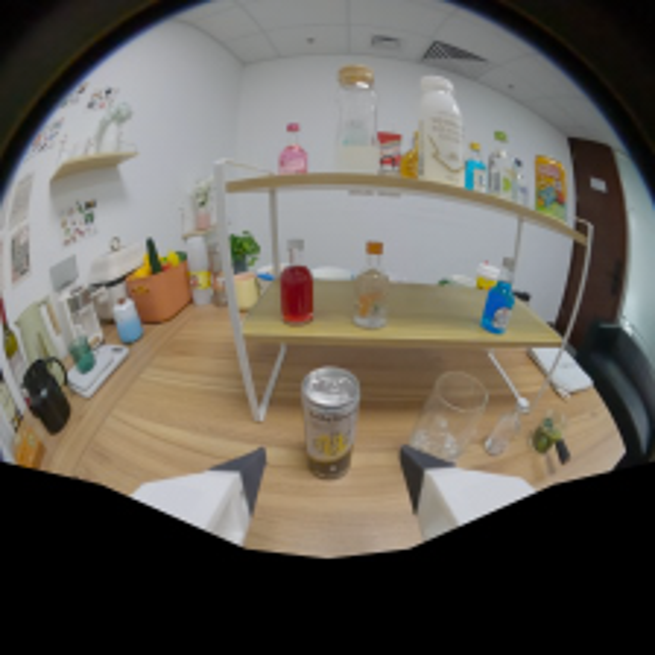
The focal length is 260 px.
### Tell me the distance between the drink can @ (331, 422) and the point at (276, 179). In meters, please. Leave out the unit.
0.227

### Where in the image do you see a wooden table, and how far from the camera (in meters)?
(191, 416), 0.361m

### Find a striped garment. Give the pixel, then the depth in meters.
not in frame

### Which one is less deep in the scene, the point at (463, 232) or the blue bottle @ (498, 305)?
blue bottle @ (498, 305)

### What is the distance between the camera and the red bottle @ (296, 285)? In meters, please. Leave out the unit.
0.277

